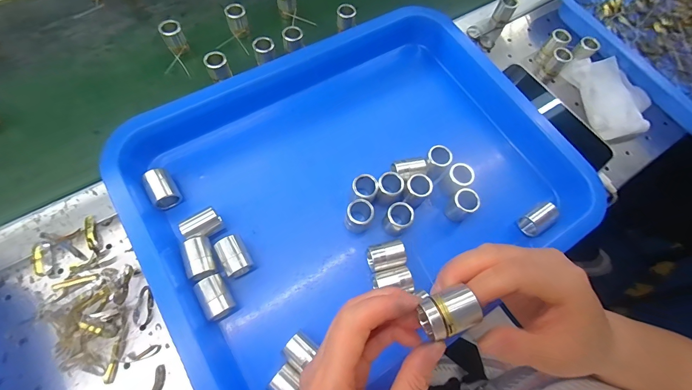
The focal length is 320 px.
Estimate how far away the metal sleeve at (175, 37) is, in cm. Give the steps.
Opposite edges: (164, 20), (182, 54)
Actual size ≈ 4.3 cm
Size in the image = √((182 − 164)² + (54 − 20)²) = 38 px
Depth = focal length × actual size ÷ size in the image = 320 × 4.3 ÷ 38 = 36.2 cm
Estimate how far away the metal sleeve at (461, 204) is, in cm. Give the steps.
Opposite edges: (446, 215), (477, 193)
Actual size ≈ 3.6 cm
Size in the image = √((477 − 446)² + (215 − 193)²) = 38 px
Depth = focal length × actual size ÷ size in the image = 320 × 3.6 ÷ 38 = 30.3 cm
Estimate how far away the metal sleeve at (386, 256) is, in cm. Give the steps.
Opposite edges: (367, 261), (405, 251)
Actual size ≈ 3.4 cm
Size in the image = √((405 − 367)² + (261 − 251)²) = 39 px
Depth = focal length × actual size ÷ size in the image = 320 × 3.4 ÷ 39 = 27.9 cm
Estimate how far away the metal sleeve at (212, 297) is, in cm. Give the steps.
Opposite edges: (204, 277), (223, 317)
Actual size ≈ 3.5 cm
Size in the image = √((223 − 204)² + (317 − 277)²) = 44 px
Depth = focal length × actual size ÷ size in the image = 320 × 3.5 ÷ 44 = 25.5 cm
